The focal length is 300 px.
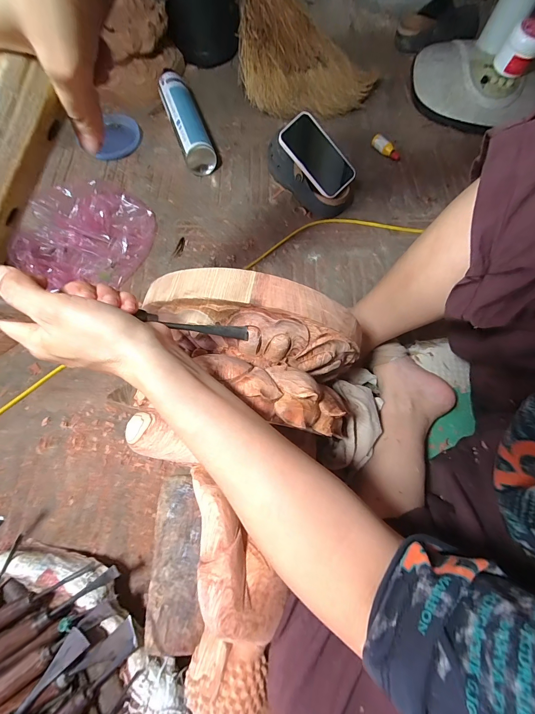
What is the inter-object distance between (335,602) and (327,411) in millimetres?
144

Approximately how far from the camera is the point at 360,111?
2.308 ft

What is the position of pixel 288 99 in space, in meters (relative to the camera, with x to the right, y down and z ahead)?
(0.047, -0.570, 0.668)

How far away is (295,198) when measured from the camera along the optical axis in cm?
62.0

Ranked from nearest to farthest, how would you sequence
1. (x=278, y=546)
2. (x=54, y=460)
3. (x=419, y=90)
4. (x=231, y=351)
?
(x=278, y=546) < (x=231, y=351) < (x=54, y=460) < (x=419, y=90)

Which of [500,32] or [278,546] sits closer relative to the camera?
[278,546]

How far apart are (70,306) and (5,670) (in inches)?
15.95

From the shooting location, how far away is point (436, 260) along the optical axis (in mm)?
278

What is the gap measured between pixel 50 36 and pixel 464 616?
1.124 feet

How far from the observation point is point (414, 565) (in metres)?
0.179

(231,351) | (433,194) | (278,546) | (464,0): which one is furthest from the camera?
(464,0)

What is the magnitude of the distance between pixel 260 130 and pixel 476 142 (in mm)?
479

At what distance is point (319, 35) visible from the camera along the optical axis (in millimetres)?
672

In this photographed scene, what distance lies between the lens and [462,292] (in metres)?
0.259

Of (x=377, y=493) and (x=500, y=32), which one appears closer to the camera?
(x=377, y=493)

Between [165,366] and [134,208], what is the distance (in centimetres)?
53.4

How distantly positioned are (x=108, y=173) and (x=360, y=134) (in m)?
0.570

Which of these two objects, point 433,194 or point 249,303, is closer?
point 249,303

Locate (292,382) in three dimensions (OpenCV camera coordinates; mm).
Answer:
(21, 22, 259)

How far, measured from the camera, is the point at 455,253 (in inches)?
10.13

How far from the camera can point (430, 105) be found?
0.683 metres

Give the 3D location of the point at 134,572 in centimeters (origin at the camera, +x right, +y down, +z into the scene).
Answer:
(-17.7, 28.8, 40.4)

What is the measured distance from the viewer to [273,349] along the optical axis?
0.909 ft
